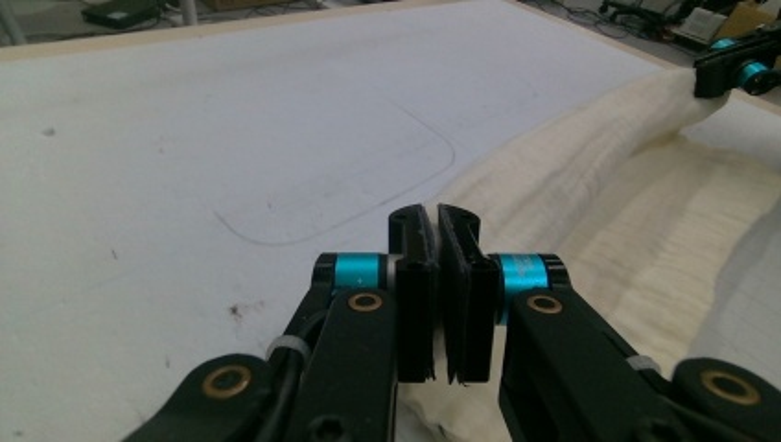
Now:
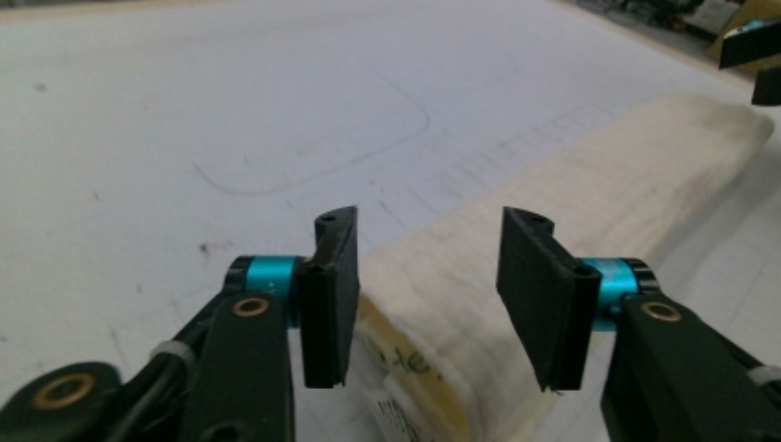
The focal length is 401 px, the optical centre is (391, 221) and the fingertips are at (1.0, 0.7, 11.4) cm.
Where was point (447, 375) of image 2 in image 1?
out of view
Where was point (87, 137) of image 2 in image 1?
[101, 186]
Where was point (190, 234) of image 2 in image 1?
[219, 295]
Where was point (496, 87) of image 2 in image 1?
[516, 113]
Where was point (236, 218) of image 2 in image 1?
[266, 273]
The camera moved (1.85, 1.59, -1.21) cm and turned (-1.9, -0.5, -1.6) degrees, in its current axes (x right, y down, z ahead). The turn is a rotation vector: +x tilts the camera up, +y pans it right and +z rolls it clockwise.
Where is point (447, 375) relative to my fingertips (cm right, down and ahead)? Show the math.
Same point in image 1: out of view, so can't triangulate
Depth: about 10.7 cm
Right of the camera = (x - centre x) * depth / focal length = (447 - 391) * 10.7 / 401 = 1.5 cm
Down from the camera = (y - centre y) * depth / focal length = (375 - 221) * 10.7 / 401 = 4.1 cm
From the fingertips = (right, down, depth) - fingertips = (1.5, 4.1, 10.7) - (1.0, 0.7, 11.4) = (0.5, 3.4, -0.7) cm
Would closing now pinch that exact spot? no
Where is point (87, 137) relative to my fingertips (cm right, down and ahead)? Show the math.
Same point in image 1: (101, 186)
Lens distortion: small
Corrected for the turn = (101, 186) rotated by (1.9, 0.5, 1.6) degrees = (106, 165)
Shift in y = 165 - 137 = 28 px
Pixels from centre = 165 - 221 = -56 px
Depth = (focal length * move down - pixels from centre * move ahead) / shift = (401 * 1.59 - (-56) * (-1.21)) / 28 = (637.59 - 67.76) / 28 = 569.83 / 28 = 20.4 cm
Right of the camera = (x - centre x) * depth / focal length = (87 - 391) * 20.4 / 401 = -15.5 cm
Down from the camera = (y - centre y) * depth / focal length = (137 - 221) * 20.4 / 401 = -4.3 cm
From the fingertips = (right, down, depth) - fingertips = (-15.5, -4.3, 20.4) - (1.0, 0.7, 11.4) = (-16.5, -5.0, 9.0) cm
Would closing now pinch that exact spot? no
